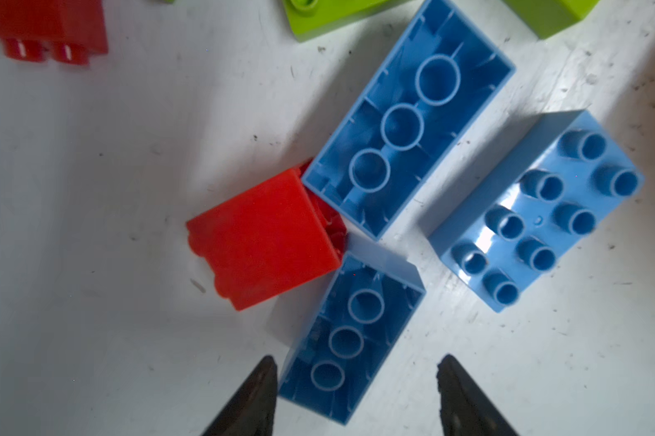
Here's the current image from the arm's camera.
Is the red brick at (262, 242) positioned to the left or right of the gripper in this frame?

Left.

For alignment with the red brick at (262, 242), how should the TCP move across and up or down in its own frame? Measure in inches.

Left: 1.1 inches; up: 1.6 inches.

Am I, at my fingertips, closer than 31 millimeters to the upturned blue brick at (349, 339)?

Yes.

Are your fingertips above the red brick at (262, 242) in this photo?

No.

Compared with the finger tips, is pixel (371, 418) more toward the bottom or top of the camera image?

Bottom.

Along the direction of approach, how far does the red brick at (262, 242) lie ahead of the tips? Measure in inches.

~0.4 inches.

